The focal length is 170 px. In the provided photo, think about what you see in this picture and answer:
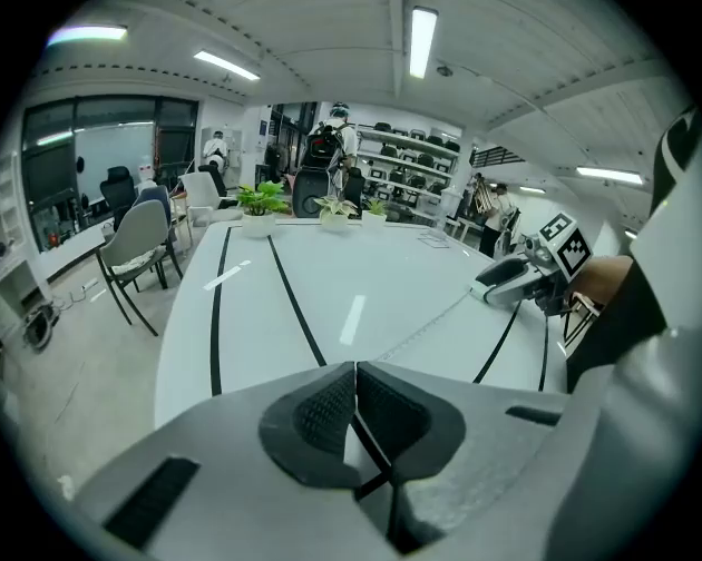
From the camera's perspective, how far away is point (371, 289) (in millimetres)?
220

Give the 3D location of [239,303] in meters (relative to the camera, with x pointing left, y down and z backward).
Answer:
(0.115, 0.024, -0.154)

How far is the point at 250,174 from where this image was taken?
3723 millimetres

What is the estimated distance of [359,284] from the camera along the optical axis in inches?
8.90

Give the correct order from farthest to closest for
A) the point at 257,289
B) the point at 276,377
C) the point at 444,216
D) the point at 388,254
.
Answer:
the point at 444,216
the point at 388,254
the point at 257,289
the point at 276,377

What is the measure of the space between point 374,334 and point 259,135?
20.980 ft

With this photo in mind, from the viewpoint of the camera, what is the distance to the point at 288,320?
0.498 ft

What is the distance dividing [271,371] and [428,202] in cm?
385.8

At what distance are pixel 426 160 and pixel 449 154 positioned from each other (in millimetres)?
475

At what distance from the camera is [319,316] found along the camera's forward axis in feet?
0.537

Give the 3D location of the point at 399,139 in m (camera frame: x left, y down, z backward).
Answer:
(-0.890, -2.614, -2.513)

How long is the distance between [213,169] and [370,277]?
253.0cm

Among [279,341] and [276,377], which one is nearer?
[276,377]

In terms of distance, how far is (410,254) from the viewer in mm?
364

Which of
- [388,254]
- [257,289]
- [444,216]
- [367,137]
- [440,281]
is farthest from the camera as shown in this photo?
[367,137]

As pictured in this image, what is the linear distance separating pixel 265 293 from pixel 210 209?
1721 millimetres

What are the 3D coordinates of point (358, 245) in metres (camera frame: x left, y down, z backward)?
(-0.015, -0.073, -0.344)

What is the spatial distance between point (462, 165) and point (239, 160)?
16.755ft

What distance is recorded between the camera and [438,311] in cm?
20.7

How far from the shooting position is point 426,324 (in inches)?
7.18

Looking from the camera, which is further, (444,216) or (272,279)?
(444,216)

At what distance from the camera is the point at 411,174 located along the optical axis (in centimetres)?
296.5

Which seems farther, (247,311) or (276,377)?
(247,311)
